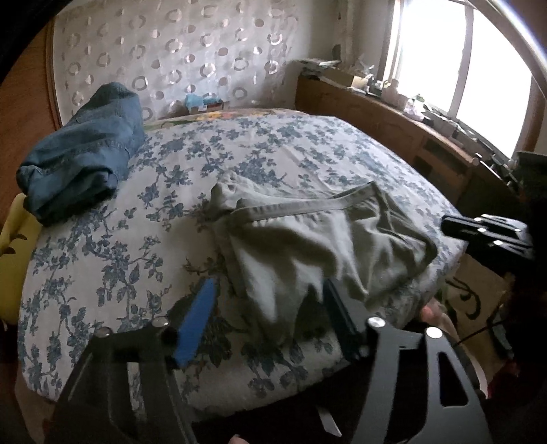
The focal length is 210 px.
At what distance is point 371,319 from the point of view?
0.070m

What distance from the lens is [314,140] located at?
37.9 centimetres

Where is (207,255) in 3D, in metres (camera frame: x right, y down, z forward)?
(-0.053, 0.022, 0.180)

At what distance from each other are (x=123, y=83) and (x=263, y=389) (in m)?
2.183

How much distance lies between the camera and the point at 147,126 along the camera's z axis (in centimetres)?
103.5

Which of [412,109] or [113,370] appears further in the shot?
[412,109]

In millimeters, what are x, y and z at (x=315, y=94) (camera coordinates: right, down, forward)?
(468, -1341, 1736)

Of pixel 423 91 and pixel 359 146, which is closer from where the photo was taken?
pixel 359 146

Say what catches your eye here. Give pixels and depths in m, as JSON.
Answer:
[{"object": "flowered bed", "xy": [103, 273], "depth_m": 0.150}, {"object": "wooden ledge", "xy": [393, 113], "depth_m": 1.130}]

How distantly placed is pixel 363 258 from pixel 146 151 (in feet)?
1.199

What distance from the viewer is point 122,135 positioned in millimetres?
216

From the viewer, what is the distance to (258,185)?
0.239 meters

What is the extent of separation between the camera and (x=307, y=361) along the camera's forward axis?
12.6cm

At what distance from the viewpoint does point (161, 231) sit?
0.633ft

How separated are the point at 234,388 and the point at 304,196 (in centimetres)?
20.8

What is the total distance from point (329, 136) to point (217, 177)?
0.282 m

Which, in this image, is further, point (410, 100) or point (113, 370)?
point (410, 100)

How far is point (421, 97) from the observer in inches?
42.14
